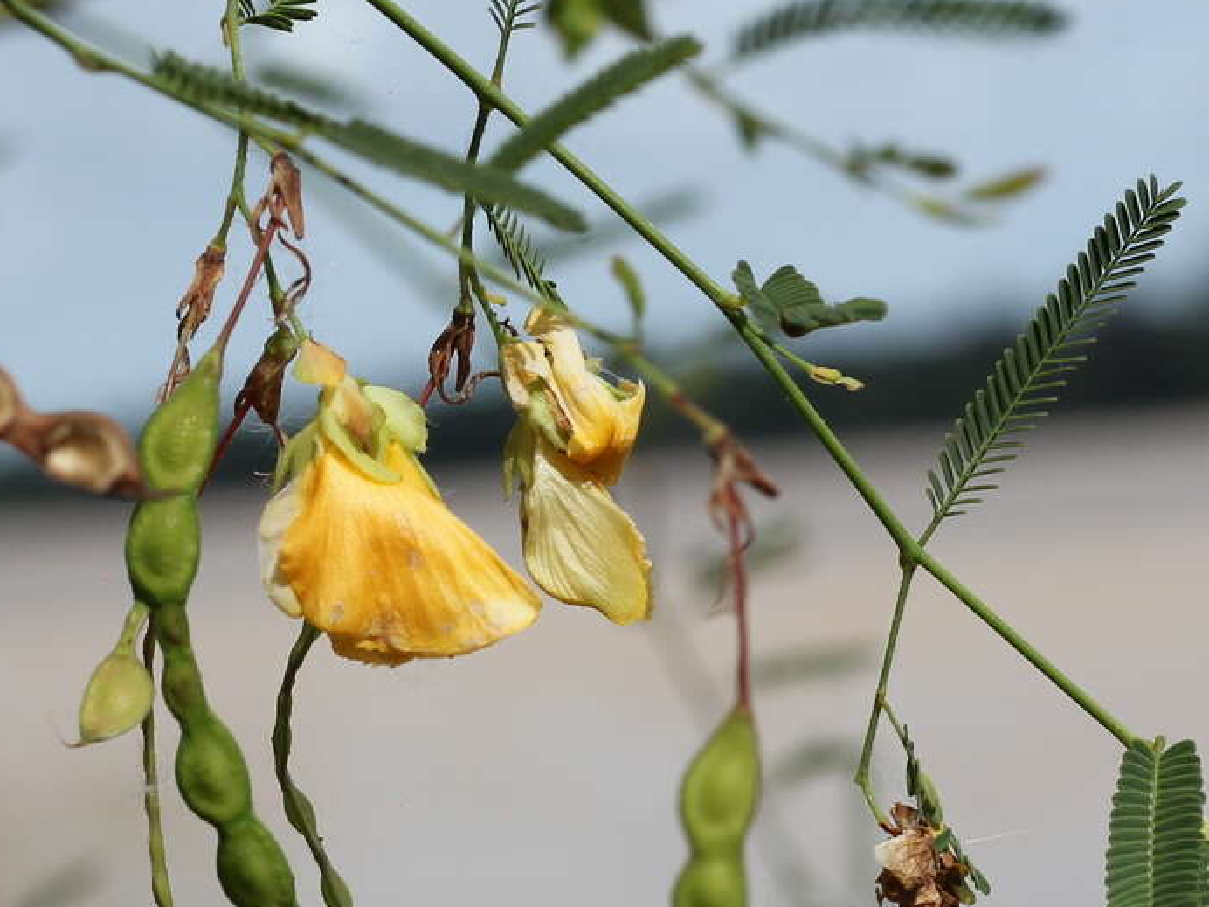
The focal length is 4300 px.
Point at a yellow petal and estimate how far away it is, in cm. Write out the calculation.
Position in the image: (383, 561)
Edge pixels: (273, 505), (516, 630)
Apparent size = √((516 - 273)² + (630 - 505)²) = 273 px
True size ≈ 1.9 cm
Distance = focal length × true size / apparent size = 4300 × 1.9 / 273 = 29.9 cm
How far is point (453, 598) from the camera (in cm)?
29.0
